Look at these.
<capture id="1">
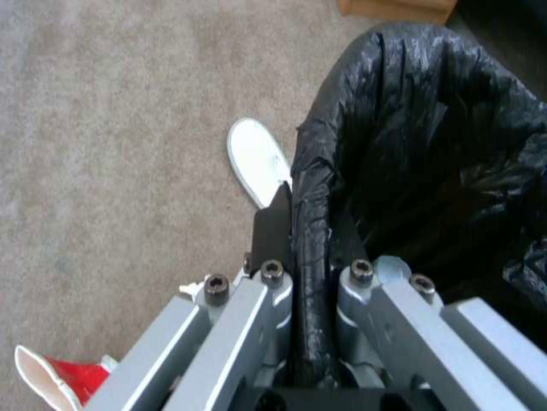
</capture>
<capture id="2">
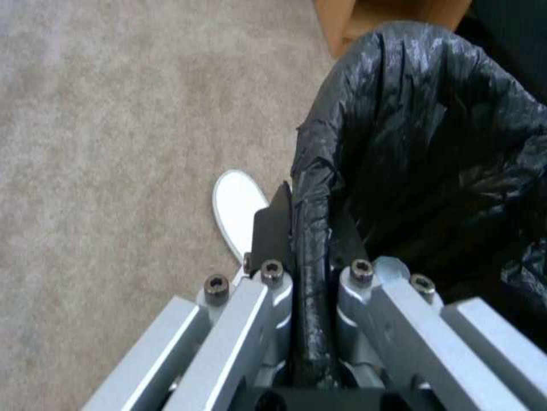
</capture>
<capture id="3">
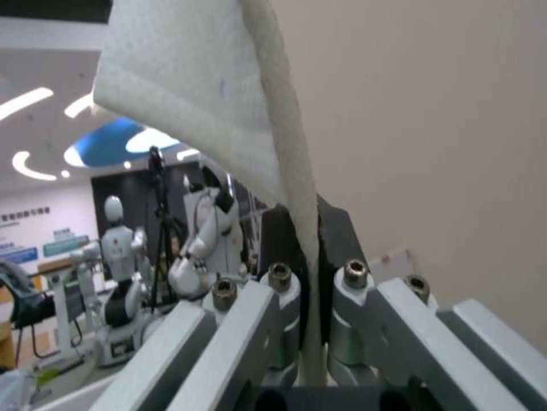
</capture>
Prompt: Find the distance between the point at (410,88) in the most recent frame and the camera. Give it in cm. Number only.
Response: 120

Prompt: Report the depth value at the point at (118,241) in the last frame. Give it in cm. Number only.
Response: 289

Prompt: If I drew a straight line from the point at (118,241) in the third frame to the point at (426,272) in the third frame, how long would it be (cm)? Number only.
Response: 282

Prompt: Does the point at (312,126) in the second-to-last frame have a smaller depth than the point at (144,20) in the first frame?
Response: yes

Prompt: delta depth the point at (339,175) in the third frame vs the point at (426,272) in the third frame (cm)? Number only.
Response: 42

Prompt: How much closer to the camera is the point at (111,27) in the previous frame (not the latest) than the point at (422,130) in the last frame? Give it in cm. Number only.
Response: 45

